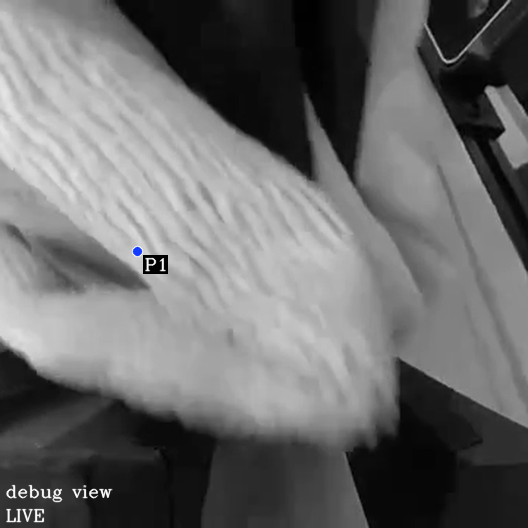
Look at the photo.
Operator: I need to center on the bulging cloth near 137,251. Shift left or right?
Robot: left
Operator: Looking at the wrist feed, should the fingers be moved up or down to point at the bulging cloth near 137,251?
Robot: up
